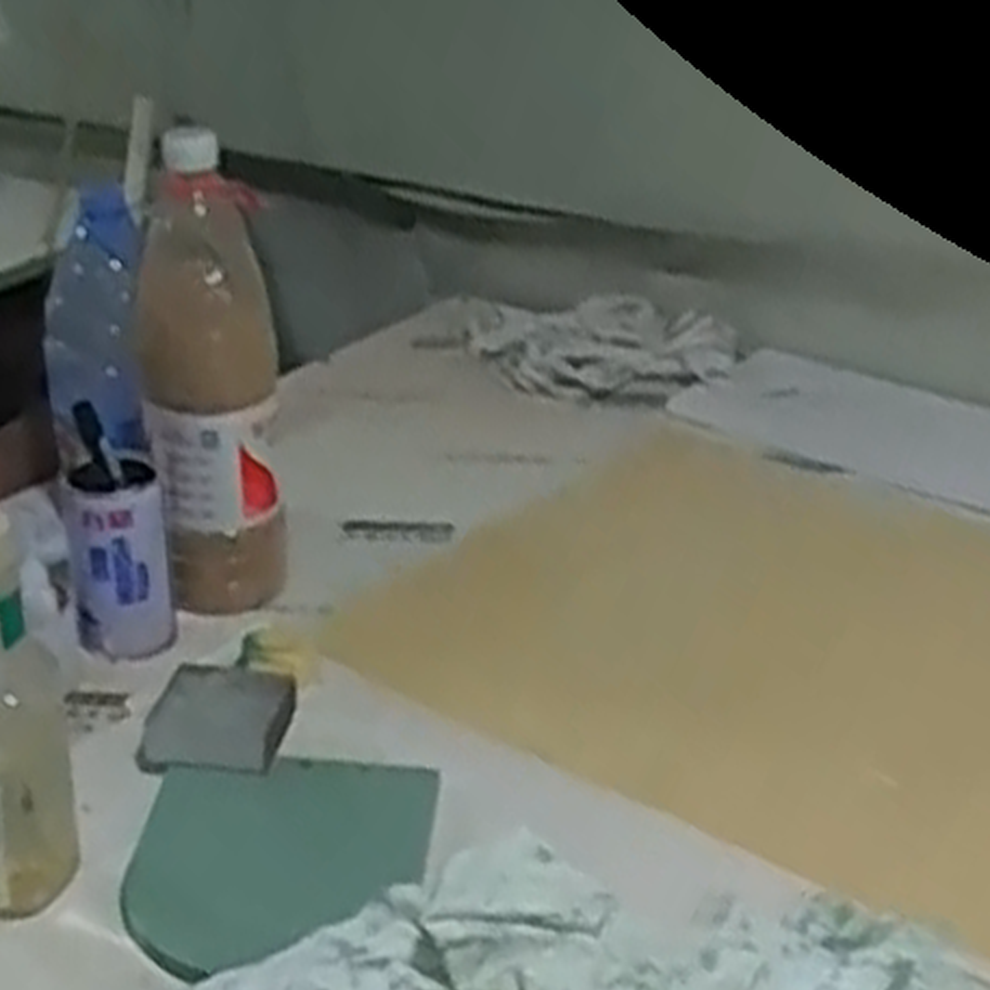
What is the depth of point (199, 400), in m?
0.988
